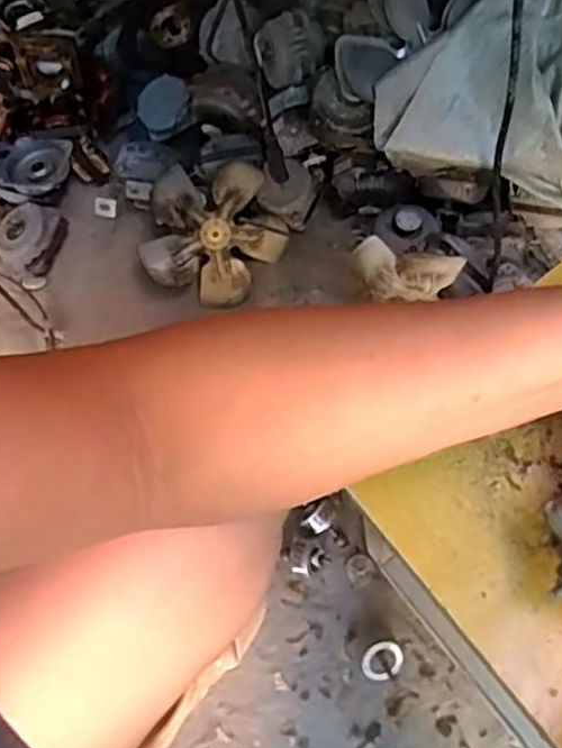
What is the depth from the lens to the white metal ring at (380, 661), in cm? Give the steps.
Opposite edges: (360, 660), (404, 660)
Physical span parallel to the image plane ≈ 4.3 cm
Span in pixels = 404 - 360 = 44 px
Focal length ≈ 750 px
Depth = focal length * physical span / span in pixels = 750 * 4.3 / 44 = 73.3 cm
